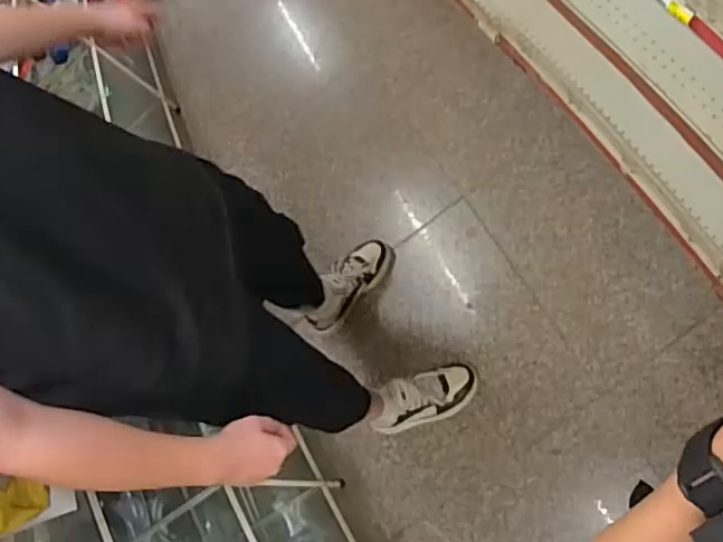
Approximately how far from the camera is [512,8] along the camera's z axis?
4.871 feet

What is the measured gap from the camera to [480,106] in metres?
1.732

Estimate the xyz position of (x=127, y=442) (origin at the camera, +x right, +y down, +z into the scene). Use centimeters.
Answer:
(-25.7, 18.2, 69.3)

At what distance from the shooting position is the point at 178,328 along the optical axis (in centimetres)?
73.8

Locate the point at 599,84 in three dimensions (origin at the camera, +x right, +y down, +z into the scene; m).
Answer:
(0.486, -0.390, 1.322)

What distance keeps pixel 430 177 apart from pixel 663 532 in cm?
148.1

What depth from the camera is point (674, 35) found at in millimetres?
965

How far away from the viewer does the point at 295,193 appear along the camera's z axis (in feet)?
6.054

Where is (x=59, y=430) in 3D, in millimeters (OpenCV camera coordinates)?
(-306, 157, 624)

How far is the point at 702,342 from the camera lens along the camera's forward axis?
4.194 feet

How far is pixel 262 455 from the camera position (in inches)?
31.78

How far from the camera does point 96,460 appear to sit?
64.6 centimetres

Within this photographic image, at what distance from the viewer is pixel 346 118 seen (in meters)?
1.910
